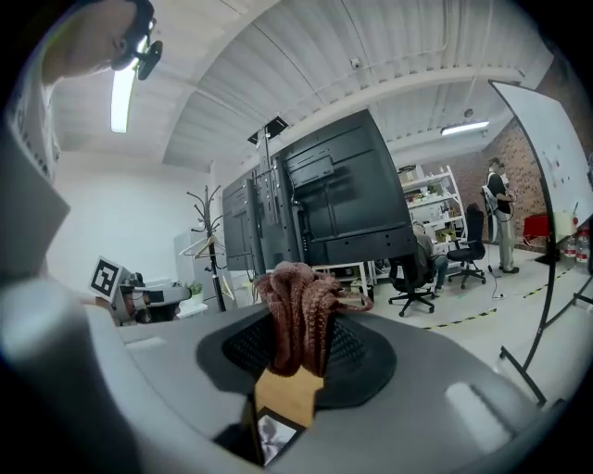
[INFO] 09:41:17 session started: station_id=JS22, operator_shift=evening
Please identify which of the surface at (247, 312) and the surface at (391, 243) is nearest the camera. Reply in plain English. The surface at (247, 312) sits closer.
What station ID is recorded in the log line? The recorded station ID is JS22.
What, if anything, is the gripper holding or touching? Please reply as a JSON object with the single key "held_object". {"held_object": "bunched brownish-red fabric item"}
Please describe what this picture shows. A wide-angle view of an indoor workspace shows a bunched brownish-red fabric item in front of the camera, with a large black screen on a stand, office chairs, shelving and several people around it.
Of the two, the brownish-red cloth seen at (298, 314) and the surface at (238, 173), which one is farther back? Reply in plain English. The surface at (238, 173), by depth.
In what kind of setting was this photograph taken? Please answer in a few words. An indoor office or laboratory workspace.
